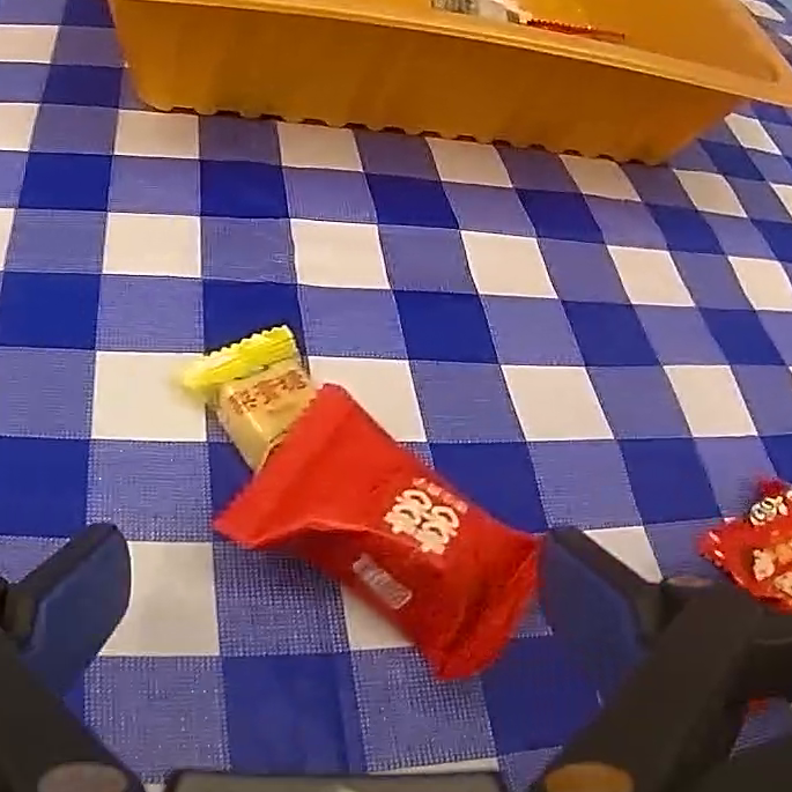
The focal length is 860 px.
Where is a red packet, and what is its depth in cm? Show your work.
Location: (385, 535)
Endpoints: (267, 451), (512, 635)
Apparent size = sqrt((512 - 267)**2 + (635 - 451)**2) = 306 px
Actual size ~ 6.5 cm
Distance = focal length * actual size / apparent size = 860 * 6.5 / 306 = 18.3 cm
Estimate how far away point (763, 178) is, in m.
0.356
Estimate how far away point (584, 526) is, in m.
0.211
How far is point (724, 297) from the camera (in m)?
0.288
